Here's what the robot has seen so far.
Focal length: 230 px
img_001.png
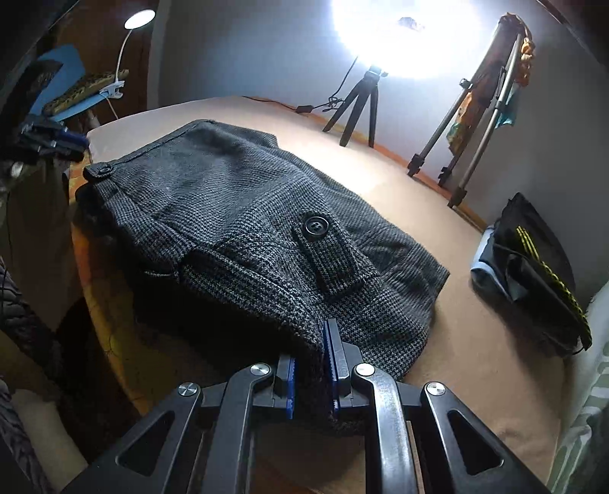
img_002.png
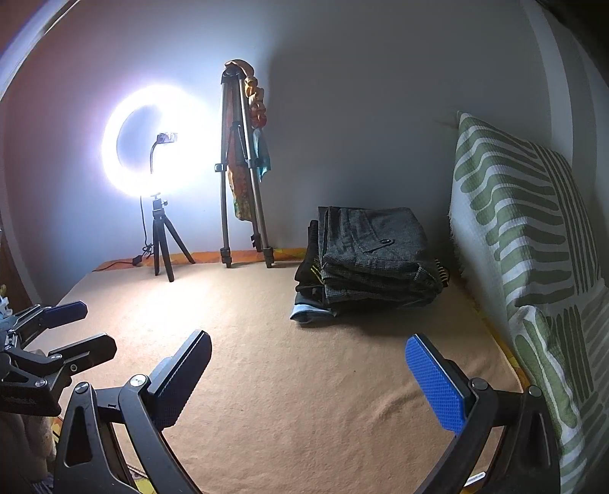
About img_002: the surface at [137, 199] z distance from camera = 57.4 cm
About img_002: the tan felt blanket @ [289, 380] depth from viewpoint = 29.1 cm
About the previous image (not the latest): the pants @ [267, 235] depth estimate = 12.9 cm
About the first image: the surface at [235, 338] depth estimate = 13.0 cm
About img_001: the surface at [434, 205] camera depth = 38.0 cm
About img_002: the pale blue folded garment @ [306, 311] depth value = 37.8 cm
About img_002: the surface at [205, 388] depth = 27.3 cm
